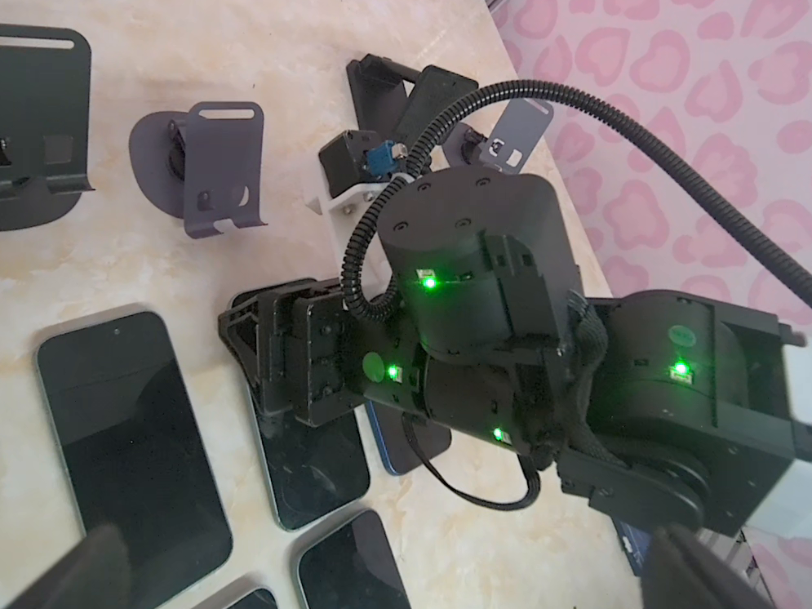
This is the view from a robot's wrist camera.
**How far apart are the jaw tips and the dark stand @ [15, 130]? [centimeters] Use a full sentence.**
The straight-line distance between the gripper tips and the dark stand @ [15, 130] is 27.8 cm.

